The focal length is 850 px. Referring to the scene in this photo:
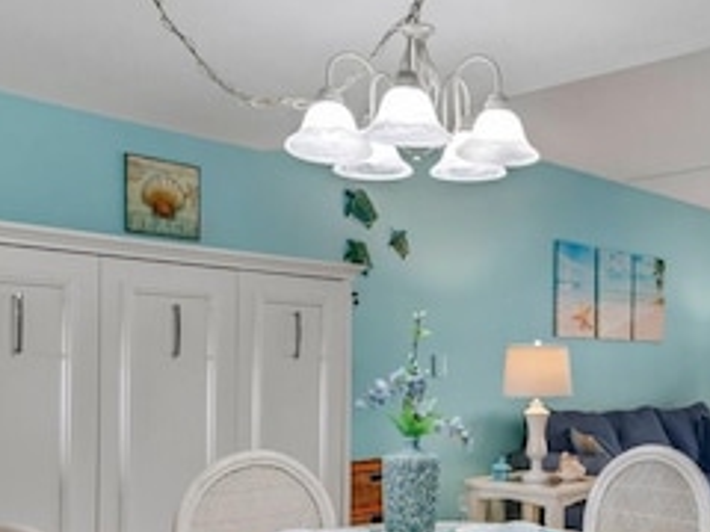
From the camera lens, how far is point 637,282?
5.92 metres

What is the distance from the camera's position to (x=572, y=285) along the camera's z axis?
544 centimetres

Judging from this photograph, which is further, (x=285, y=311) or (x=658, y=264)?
(x=658, y=264)

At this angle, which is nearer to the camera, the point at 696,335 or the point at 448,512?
the point at 448,512

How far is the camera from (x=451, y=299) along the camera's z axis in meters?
4.81

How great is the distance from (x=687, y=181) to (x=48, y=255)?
4177 mm

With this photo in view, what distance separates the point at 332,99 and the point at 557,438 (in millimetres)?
3137

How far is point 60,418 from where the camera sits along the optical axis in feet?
9.80

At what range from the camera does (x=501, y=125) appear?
2.07m

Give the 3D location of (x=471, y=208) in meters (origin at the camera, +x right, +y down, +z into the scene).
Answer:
(0.70, -0.32, 4.96)

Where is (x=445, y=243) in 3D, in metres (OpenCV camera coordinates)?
(0.53, -0.11, 4.82)

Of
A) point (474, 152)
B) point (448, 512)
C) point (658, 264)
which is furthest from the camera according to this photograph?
point (658, 264)

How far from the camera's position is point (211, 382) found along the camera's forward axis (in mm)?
3253

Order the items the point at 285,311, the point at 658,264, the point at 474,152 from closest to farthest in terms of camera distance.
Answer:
the point at 474,152 < the point at 285,311 < the point at 658,264

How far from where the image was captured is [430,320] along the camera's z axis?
4692mm

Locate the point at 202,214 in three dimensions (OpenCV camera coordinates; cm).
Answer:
(-61, -20, 401)

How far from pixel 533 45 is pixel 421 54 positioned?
0.54 m

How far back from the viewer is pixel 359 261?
4.42m

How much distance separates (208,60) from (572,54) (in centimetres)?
116

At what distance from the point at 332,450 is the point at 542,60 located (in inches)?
67.4

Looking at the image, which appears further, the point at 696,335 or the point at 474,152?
the point at 696,335

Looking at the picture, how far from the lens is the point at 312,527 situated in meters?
2.54

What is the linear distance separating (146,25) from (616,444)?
3.42 metres
